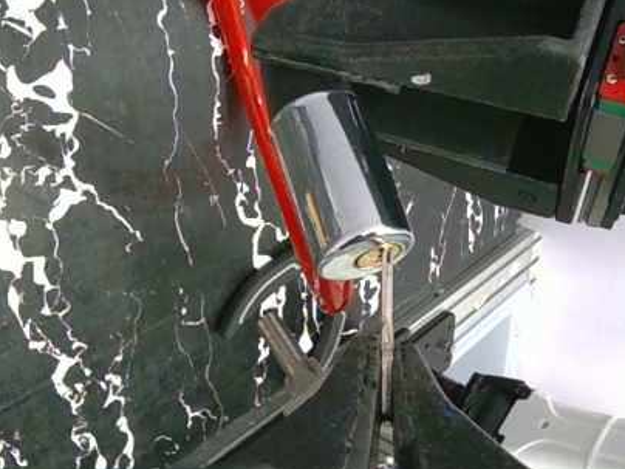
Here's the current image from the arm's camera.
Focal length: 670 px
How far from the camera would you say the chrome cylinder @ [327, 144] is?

About 15.2 cm.

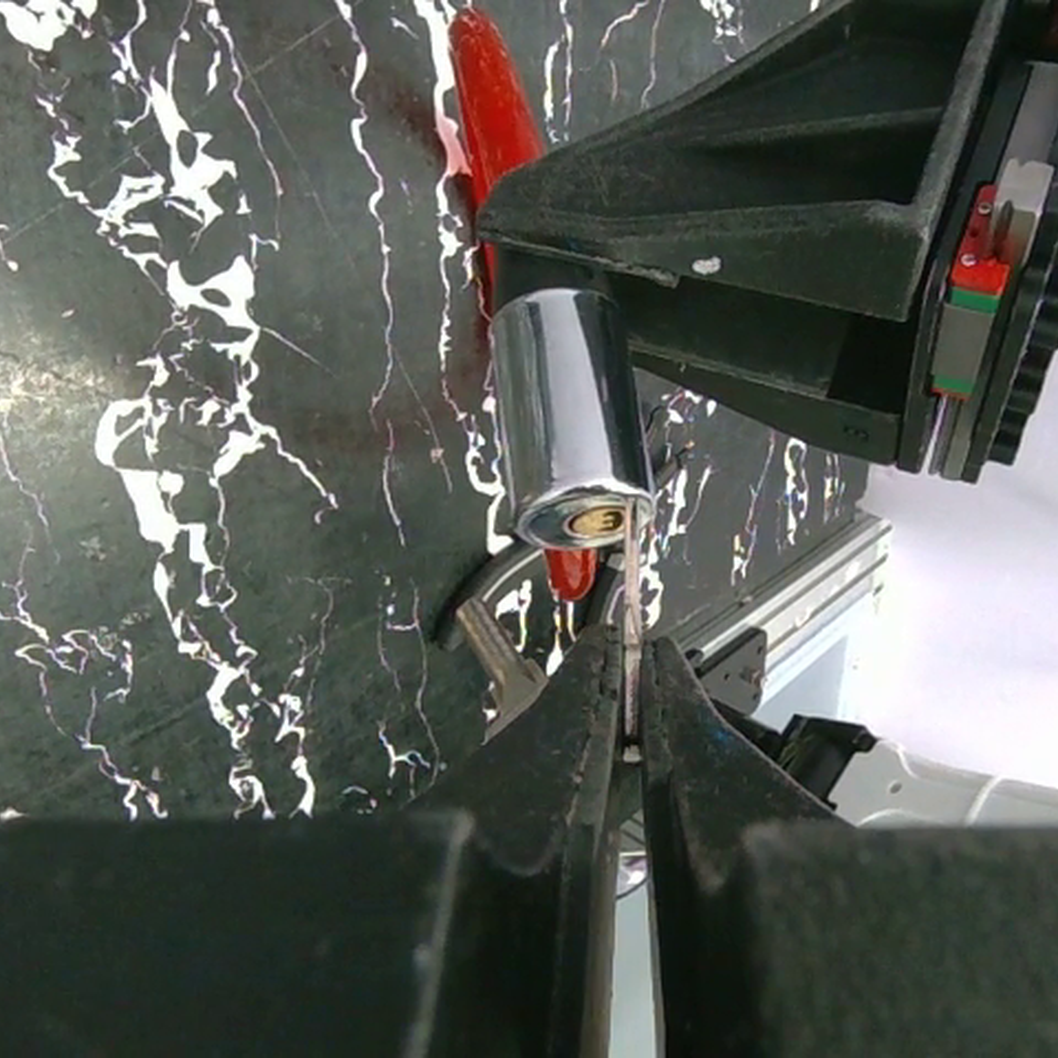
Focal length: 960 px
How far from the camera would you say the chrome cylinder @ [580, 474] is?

About 15.1 cm.

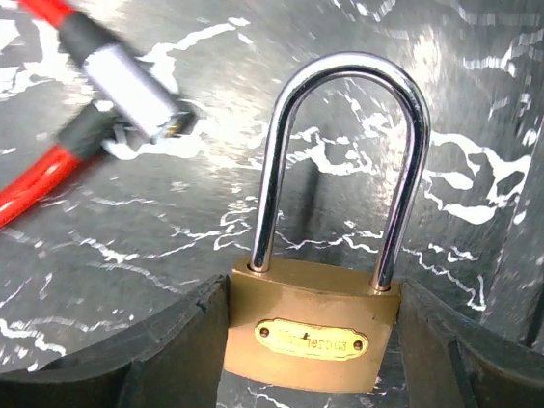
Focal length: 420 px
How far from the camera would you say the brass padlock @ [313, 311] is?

About 13.0 cm.

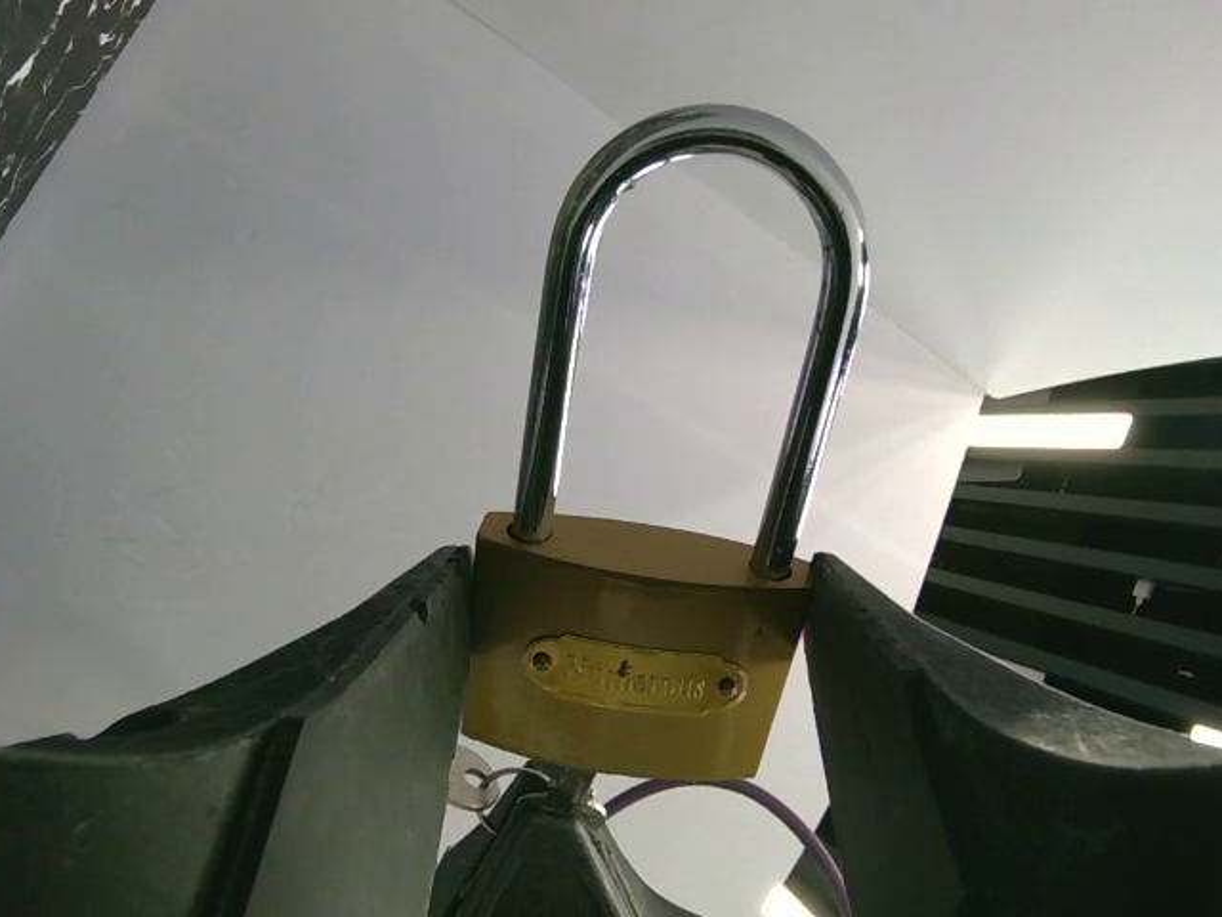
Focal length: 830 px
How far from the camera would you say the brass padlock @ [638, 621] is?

About 13.1 cm.

